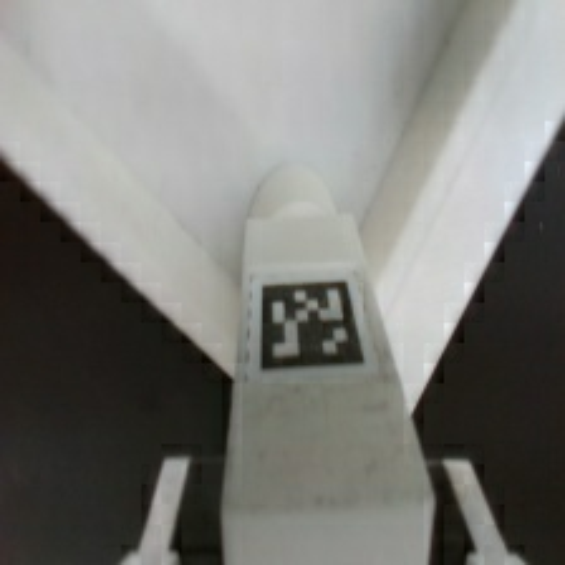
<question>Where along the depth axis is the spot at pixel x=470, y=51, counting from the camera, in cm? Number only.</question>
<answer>11.7</answer>
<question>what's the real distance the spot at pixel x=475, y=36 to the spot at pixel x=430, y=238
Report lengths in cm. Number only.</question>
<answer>3.5</answer>
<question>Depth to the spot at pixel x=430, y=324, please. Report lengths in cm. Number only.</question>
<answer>12.7</answer>
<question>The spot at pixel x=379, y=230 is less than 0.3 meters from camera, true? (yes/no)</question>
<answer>Yes.</answer>
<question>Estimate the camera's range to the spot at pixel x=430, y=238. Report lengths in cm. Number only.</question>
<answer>12.2</answer>
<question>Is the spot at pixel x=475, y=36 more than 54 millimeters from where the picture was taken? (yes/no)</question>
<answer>Yes.</answer>
